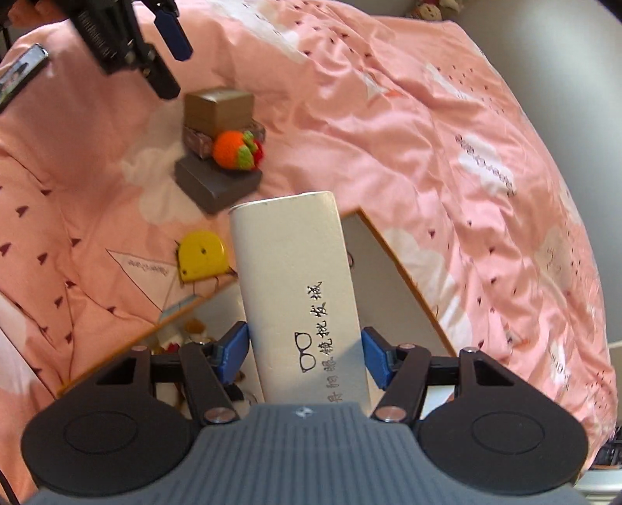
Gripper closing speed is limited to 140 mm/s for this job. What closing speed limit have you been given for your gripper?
My gripper's closing speed is limited to 140 mm/s.
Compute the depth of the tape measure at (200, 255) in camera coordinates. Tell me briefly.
Somewhere near 11.5 inches.
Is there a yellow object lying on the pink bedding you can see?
Yes, there is a small yellow object on the bedding.
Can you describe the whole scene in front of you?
My gripper's blue-tipped fingers are around a pale box with dark writing and a drawing of glasses on it. Behind it is a white container with a brown rim, resting on pink patterned bedding. A few small boxes, a yellow object and a soft orange item with green on it are nearby, and part of another black gripper shows at the top left.
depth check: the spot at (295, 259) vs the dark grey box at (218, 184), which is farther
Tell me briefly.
Probably the dark grey box.
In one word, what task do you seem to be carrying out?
Sorting
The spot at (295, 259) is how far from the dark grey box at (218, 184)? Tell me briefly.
Roughly 7.8 inches in a straight line.
